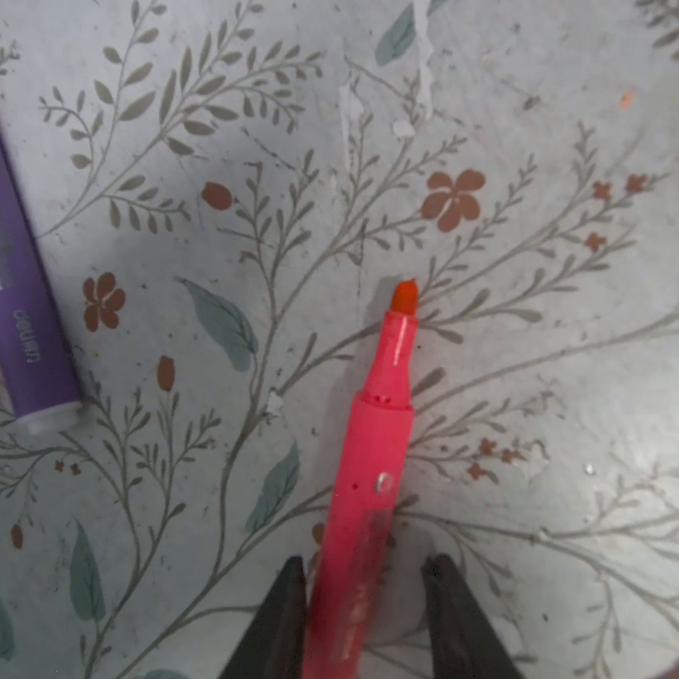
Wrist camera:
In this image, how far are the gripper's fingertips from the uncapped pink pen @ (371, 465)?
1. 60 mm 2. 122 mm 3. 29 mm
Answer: 3
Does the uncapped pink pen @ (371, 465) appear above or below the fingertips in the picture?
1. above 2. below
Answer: 1
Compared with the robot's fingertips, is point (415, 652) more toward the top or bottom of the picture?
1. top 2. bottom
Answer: 2
